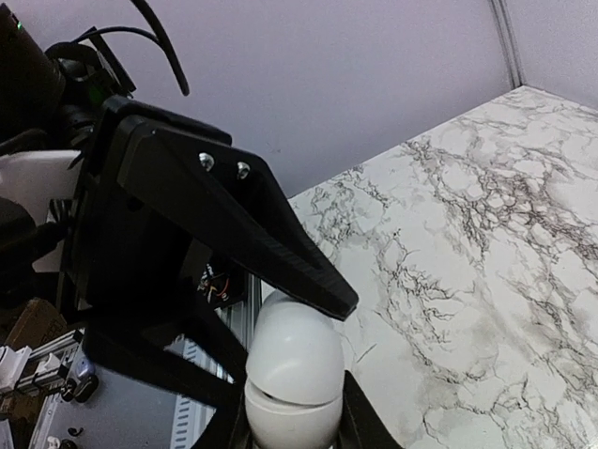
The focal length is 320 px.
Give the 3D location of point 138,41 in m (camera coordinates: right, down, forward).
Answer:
(-0.317, -0.363, 0.518)

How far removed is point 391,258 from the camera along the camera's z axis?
411 mm

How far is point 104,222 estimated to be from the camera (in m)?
0.09

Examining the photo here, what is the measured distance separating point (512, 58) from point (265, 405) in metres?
0.88

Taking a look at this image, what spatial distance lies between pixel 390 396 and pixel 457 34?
28.58 inches

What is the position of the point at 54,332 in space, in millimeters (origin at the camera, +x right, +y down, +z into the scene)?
(-1953, 877, 1985)

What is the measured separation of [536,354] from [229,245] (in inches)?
11.61

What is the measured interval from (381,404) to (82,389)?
1.719ft

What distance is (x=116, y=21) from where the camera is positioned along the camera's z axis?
48.5 centimetres

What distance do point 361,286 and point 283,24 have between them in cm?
50.0

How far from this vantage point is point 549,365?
0.21 m

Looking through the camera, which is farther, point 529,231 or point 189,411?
point 189,411

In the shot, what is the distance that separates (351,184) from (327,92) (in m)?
0.20

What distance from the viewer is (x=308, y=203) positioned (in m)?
0.63

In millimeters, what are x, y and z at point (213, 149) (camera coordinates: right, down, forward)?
(-30, -26, 109)

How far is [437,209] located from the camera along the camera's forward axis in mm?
438

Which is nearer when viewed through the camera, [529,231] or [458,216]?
[529,231]

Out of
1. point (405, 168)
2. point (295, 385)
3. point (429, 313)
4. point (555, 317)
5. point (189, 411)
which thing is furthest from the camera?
point (405, 168)

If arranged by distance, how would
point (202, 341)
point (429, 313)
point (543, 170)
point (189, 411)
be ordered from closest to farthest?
point (202, 341), point (429, 313), point (189, 411), point (543, 170)

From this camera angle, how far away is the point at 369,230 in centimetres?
47.8

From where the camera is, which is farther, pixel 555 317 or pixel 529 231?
pixel 529 231

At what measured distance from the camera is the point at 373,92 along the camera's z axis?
0.64 metres

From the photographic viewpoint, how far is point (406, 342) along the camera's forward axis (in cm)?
30.9
